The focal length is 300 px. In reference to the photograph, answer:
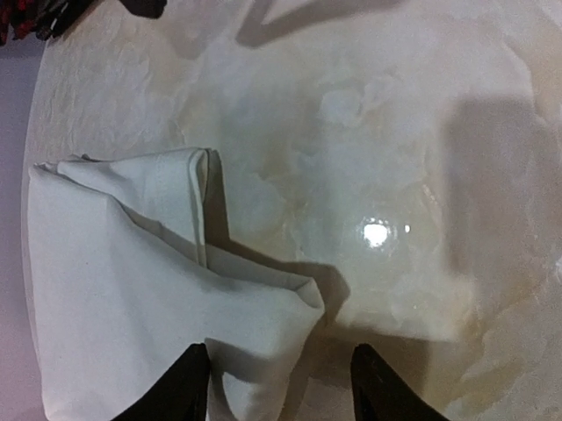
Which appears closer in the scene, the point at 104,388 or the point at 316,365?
the point at 316,365

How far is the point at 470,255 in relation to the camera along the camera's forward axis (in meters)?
0.079

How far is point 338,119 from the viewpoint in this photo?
0.327ft

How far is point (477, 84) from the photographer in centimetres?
7.6

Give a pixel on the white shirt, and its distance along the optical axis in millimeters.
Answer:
[114,289], 135 millimeters

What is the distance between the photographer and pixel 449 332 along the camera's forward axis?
0.081 m

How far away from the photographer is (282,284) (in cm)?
10.3

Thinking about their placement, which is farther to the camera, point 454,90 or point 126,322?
point 126,322

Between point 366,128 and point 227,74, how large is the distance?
6.8 centimetres

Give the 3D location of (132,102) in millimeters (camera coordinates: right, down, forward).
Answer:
(-90, -64, 161)

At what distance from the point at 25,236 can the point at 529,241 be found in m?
0.477

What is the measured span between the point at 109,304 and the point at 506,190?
0.605 feet

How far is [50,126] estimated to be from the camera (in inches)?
9.65

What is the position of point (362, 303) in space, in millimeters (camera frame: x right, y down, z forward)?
(28, 33, 96)

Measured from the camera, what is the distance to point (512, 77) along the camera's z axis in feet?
0.228

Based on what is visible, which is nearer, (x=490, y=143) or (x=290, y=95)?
(x=490, y=143)

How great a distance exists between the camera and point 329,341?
0.332 feet

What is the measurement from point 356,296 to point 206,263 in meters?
0.057
